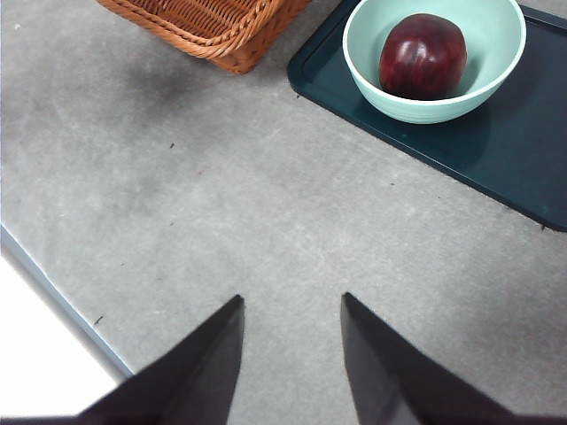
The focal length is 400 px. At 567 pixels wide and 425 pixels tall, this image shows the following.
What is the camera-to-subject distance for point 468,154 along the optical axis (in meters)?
0.296

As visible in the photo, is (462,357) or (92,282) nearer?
(462,357)

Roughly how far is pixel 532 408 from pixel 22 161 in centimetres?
46.5

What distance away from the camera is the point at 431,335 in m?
0.258

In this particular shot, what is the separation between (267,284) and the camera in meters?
0.293

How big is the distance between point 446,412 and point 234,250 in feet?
0.829

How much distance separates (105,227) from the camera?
343 millimetres

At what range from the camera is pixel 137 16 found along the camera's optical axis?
34.3cm

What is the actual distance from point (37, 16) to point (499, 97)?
0.517m

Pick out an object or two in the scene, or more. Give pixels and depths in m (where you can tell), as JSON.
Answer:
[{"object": "plum", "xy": [423, 55], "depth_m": 0.273}, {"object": "bowl", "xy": [372, 80]}]

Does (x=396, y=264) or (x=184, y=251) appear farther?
(x=184, y=251)

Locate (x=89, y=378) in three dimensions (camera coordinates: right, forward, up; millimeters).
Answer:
(-148, 296, -124)

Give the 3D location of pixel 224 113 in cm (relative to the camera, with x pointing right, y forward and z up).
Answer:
(-6.0, 36.3, 8.9)

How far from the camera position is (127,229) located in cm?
33.8

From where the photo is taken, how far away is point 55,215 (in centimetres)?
35.9

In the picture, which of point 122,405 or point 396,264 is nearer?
point 122,405

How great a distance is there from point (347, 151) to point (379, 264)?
0.314 ft

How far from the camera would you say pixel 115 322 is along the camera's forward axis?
0.307 metres
